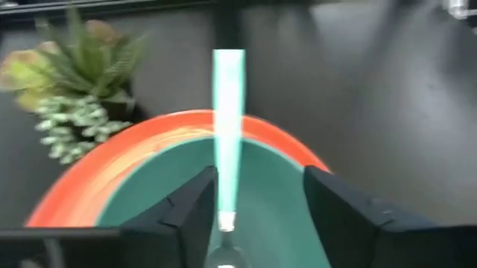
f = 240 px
am I lined up on the teal spoon at (227, 112) to within 50 millimeters
Options: No | Yes
Yes

What is the projected distance from the fingertips to the teal spoon at (227, 112) along the approach direction?
Options: 31 millimeters | 61 millimeters | 117 millimeters | 228 millimeters
61 millimeters

